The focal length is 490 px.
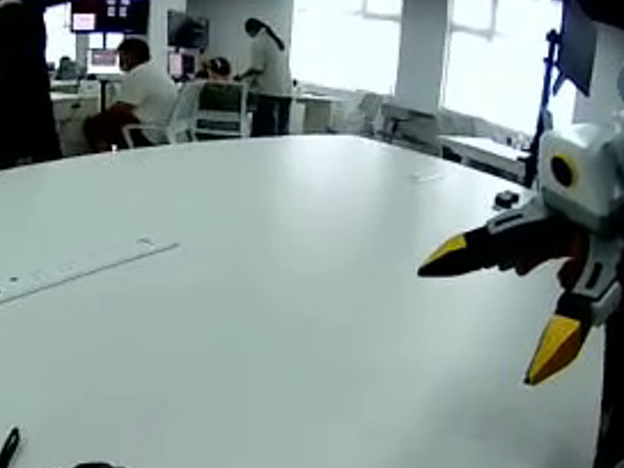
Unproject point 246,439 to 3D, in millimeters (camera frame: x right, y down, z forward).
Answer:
(-45, 152, 338)

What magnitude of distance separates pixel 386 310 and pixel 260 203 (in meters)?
0.430

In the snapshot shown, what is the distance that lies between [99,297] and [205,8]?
8.379 meters

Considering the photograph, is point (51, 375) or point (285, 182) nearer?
point (51, 375)

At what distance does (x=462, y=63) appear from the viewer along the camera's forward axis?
572.0cm

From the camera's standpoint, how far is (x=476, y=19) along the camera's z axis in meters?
5.537

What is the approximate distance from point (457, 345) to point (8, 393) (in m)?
0.466

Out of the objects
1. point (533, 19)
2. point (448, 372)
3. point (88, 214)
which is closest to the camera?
point (448, 372)

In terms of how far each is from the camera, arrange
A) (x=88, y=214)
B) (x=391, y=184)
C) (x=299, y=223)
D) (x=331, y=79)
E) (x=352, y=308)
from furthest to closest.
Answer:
(x=331, y=79) → (x=391, y=184) → (x=299, y=223) → (x=88, y=214) → (x=352, y=308)

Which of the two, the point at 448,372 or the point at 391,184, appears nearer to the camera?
the point at 448,372

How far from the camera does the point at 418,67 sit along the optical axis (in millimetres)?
5958

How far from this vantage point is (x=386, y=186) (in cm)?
124.9

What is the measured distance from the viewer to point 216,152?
1.375m

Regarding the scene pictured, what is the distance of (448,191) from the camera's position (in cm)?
137.3

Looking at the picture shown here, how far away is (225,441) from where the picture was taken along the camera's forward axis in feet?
1.088

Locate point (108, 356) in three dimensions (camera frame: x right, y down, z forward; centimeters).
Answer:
(-18.1, 10.9, 40.0)

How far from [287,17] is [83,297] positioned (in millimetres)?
7340

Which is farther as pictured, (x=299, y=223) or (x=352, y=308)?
(x=299, y=223)

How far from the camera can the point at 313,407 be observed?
0.389m

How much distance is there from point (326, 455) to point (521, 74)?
598.9 centimetres

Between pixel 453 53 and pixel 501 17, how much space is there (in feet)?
2.754

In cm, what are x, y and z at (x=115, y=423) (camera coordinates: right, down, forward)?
(-14.5, 14.1, 32.4)

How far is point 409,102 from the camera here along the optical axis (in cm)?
607.4
